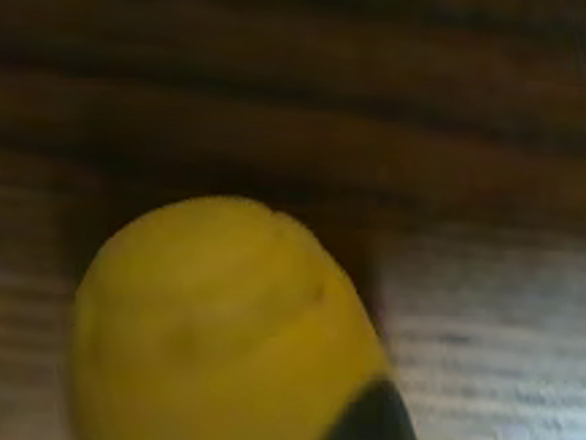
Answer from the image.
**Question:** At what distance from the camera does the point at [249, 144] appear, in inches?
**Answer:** 3.5 in.

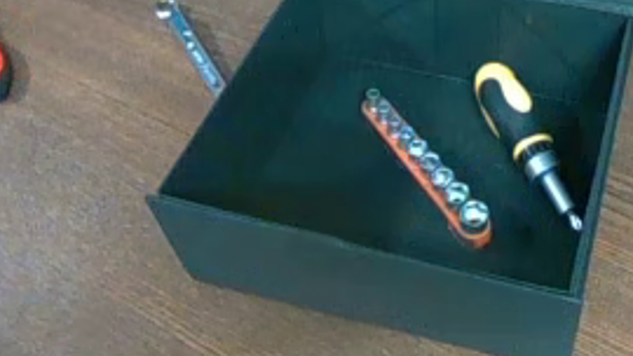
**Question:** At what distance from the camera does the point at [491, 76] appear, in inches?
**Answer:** 17.7 in.

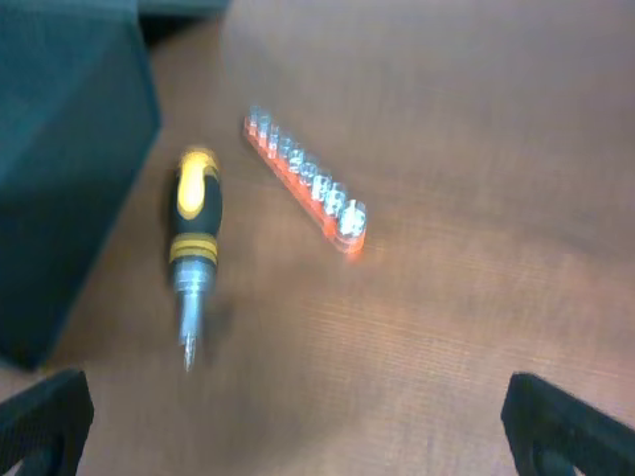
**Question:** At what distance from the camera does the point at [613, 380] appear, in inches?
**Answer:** 8.8 in.

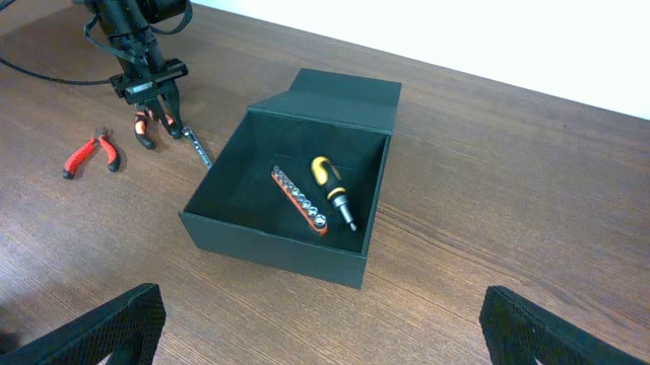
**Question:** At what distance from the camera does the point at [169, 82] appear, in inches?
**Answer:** 18.6 in.

